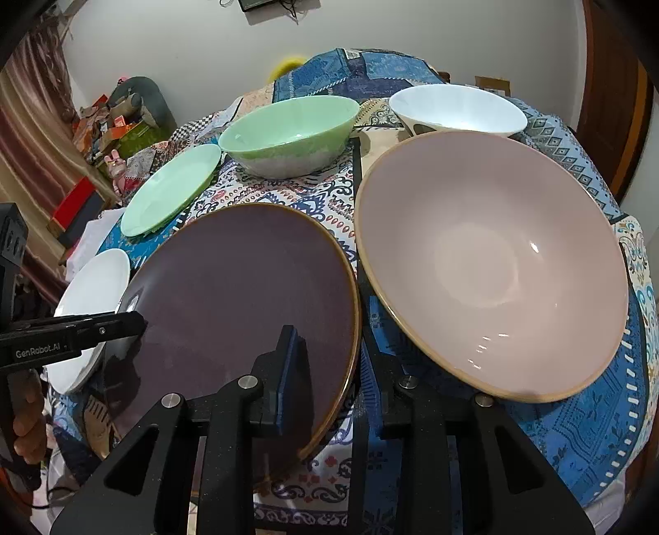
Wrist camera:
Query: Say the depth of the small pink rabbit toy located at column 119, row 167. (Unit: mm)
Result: approximately 756 mm
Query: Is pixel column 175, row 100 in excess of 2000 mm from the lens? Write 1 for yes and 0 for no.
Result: 0
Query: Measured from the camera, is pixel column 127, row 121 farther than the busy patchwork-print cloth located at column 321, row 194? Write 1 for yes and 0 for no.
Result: 1
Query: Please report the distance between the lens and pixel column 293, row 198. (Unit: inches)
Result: approximately 7.7 in
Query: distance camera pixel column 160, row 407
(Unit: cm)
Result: approximately 6.2 cm
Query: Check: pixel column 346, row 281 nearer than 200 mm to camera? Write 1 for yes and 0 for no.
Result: 1
